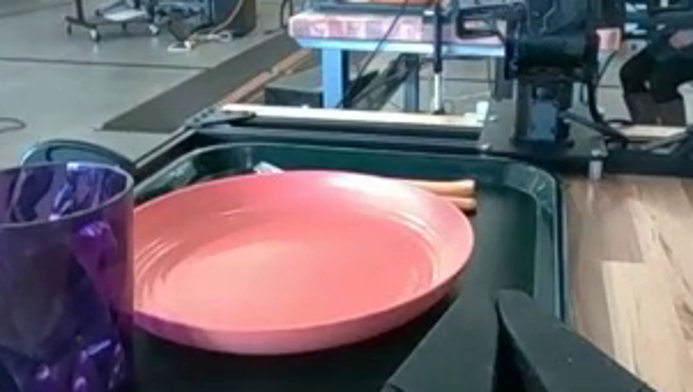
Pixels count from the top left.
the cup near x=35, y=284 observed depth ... 36.9 centimeters
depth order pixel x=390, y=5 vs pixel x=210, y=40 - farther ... pixel x=210, y=40
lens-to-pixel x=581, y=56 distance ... 69.9 centimeters
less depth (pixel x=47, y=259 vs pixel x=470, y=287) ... pixel x=47, y=259
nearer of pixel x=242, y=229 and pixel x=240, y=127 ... pixel x=242, y=229
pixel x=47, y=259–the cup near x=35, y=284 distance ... 1.5 centimeters
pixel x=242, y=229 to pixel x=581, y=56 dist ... 36.4 centimeters
